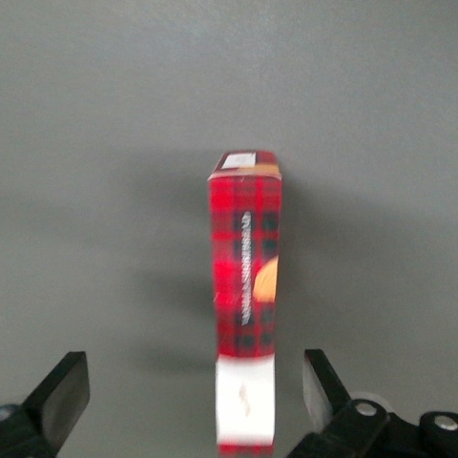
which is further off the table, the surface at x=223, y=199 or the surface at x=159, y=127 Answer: surface at x=223, y=199
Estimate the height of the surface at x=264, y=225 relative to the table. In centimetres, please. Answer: 9.8
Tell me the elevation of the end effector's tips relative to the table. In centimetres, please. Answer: 17.2
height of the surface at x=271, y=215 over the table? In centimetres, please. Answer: 9.7
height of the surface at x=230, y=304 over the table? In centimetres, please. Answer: 10.1
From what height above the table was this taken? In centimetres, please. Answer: 30.8
